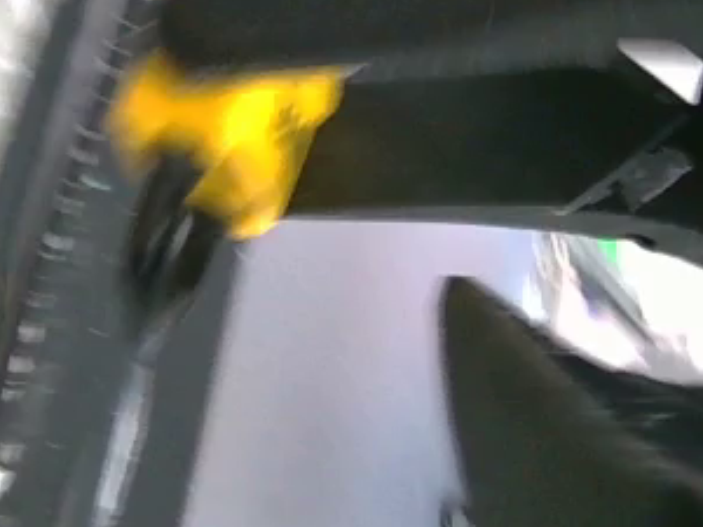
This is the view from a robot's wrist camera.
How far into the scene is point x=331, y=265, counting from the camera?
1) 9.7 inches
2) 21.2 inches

2

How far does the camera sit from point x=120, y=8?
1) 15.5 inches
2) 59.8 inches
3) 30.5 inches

1

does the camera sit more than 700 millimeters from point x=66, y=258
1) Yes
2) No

2

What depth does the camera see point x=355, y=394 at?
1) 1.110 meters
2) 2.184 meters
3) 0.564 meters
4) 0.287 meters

3

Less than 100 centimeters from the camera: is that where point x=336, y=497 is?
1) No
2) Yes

2

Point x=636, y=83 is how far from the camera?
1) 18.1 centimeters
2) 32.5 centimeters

1

